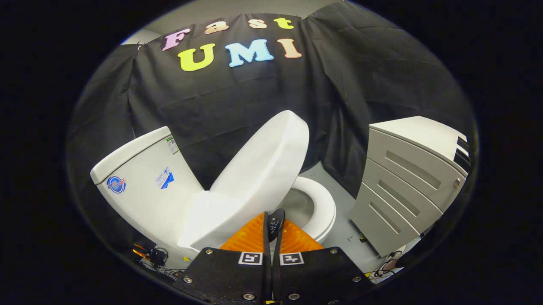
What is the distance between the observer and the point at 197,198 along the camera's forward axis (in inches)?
16.36

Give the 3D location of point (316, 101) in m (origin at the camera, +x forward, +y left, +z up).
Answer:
(1.062, -0.375, 0.490)

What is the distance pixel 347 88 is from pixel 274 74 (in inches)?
21.95

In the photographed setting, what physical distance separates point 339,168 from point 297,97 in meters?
0.739

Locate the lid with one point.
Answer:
(262,165)

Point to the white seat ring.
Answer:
[324, 207]

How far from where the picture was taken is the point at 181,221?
0.955ft

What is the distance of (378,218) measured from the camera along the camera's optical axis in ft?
1.068

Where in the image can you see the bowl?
(301, 205)

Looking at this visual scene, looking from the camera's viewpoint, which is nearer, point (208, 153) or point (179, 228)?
point (179, 228)

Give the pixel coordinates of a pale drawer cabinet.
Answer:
[407, 186]

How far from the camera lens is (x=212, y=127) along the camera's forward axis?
0.929m

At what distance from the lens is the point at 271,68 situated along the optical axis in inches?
35.82

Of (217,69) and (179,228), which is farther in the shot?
(217,69)

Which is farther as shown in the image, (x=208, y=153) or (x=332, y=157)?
(x=332, y=157)

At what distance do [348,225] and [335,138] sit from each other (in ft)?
2.512

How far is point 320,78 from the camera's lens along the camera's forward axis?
0.956m

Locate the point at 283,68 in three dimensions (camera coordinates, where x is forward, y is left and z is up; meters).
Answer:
(0.928, -0.091, 0.772)

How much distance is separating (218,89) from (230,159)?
24.34 inches

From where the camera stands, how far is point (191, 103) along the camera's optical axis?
0.846 metres

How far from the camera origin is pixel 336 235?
48.3 centimetres
